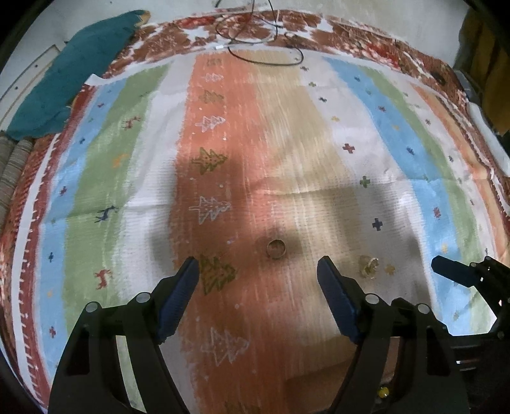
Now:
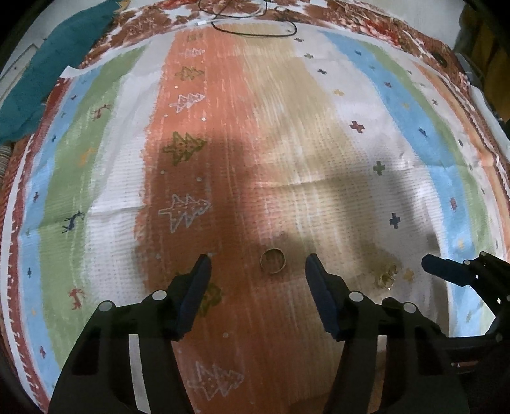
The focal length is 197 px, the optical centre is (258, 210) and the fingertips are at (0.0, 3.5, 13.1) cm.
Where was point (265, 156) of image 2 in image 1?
[273, 170]
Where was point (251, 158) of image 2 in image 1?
[262, 172]
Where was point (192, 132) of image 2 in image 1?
[215, 149]
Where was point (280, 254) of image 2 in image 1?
[282, 244]
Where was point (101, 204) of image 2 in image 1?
[137, 200]
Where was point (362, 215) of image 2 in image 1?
[348, 218]
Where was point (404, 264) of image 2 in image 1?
[385, 259]
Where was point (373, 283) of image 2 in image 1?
[357, 272]
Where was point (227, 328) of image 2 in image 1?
[238, 300]
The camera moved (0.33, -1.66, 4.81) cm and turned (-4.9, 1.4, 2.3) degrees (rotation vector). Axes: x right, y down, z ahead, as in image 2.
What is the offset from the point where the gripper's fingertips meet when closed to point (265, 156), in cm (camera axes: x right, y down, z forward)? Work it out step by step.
Same point in image 1: (273, 170)
Lens distortion: small
Corrected for the turn = (273, 170) rotated by (4.9, -1.4, -2.3) degrees = (266, 152)
Shift in y = 152 - 156 = -4 px, too small to triangulate
Depth by eye ~ 17.0 cm
Right of the camera = (x - centre x) * depth / focal length = (265 - 258) * 17.0 / 197 = 0.6 cm
Down from the camera = (y - centre y) * depth / focal length = (156 - 210) * 17.0 / 197 = -4.7 cm
From the fingertips = (right, down, depth) - fingertips = (0.6, -4.7, 17.0) - (0.0, 3.5, 13.1) = (0.6, -8.2, 3.9) cm
Between the fingers? no
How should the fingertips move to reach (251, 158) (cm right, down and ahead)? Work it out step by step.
Same point in image 1: (262, 172)
Lens distortion: small
Corrected for the turn = (262, 172) rotated by (4.9, -1.4, -2.3) degrees = (255, 154)
Shift in x = 255 - 251 = 4 px, too small to triangulate
Depth by eye ~ 16.8 cm
Right of the camera = (x - centre x) * depth / focal length = (251 - 258) * 16.8 / 197 = -0.6 cm
Down from the camera = (y - centre y) * depth / focal length = (158 - 210) * 16.8 / 197 = -4.4 cm
From the fingertips = (right, down, depth) - fingertips = (-0.6, -4.4, 16.8) - (0.0, 3.5, 13.1) = (-0.6, -7.9, 3.7) cm
Between the fingers? no
